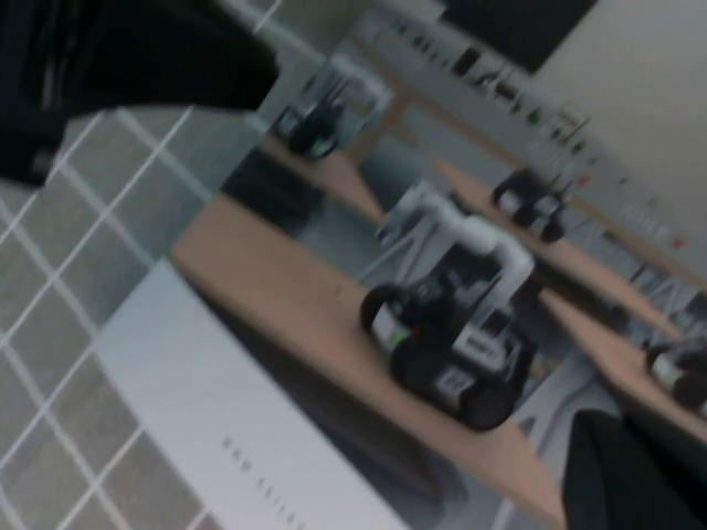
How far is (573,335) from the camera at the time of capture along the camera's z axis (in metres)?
0.213

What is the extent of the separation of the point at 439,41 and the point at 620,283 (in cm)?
11.5

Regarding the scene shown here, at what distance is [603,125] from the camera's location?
22.6cm

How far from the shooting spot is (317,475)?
0.230 metres

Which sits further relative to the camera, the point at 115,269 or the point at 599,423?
the point at 115,269

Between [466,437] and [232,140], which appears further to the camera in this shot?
[232,140]

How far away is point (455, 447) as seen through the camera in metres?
0.217

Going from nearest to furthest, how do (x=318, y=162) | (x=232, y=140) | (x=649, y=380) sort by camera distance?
(x=649, y=380)
(x=318, y=162)
(x=232, y=140)

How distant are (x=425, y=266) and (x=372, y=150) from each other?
0.052m

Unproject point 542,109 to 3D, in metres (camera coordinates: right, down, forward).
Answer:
(0.066, -0.059, 0.233)

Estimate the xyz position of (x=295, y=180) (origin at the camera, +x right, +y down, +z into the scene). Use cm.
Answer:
(-2.2, -3.9, 26.5)

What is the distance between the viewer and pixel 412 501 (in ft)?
0.715

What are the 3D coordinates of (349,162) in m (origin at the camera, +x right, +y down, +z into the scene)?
(-0.001, -0.045, 0.257)

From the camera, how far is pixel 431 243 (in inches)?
9.21

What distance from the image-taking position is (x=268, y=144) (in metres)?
0.275

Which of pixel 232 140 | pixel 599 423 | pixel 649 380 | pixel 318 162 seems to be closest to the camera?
pixel 599 423

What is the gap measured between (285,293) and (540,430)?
0.336ft

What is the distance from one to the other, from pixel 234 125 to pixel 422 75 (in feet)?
0.348

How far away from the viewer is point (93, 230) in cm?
33.8

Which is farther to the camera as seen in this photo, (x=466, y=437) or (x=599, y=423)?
(x=466, y=437)

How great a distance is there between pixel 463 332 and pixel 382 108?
0.308ft

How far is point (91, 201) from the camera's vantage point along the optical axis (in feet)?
1.131
